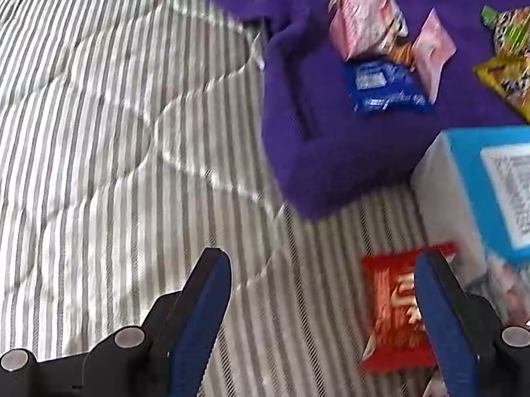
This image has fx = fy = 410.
Query: Considering the gripper fingers open to 4 cm, is the small blue packet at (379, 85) narrow enough to fit between them?
Result: no
Query: Which way, right or left, should the small blue packet be shifted to be centred horizontally in the image?
Result: left
Query: If the small blue packet at (379, 85) marks the destination, how far should the purple towel at (327, 154) travel left/right, up/down and forward/back as the camera sees it? Measure in centimetres. Round it.
Result: 4 cm right, then 5 cm up, then 7 cm forward
